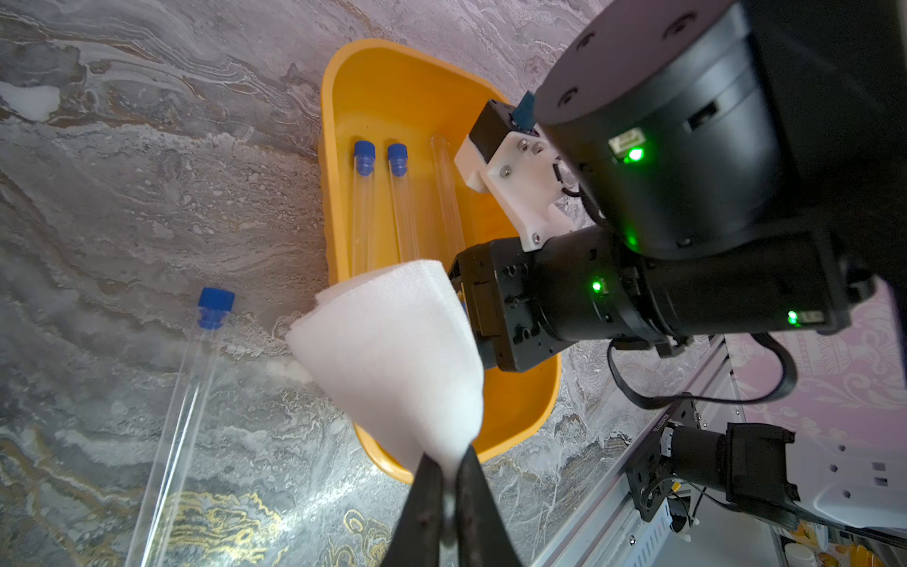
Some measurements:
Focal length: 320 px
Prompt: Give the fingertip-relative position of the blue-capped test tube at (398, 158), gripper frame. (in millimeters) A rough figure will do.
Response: left by 40 / up by 54 / forward by 201

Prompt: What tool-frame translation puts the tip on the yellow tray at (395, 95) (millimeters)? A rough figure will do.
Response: left by 41 / up by 95 / forward by 209

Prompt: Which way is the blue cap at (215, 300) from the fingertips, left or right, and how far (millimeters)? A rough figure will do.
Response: left by 128

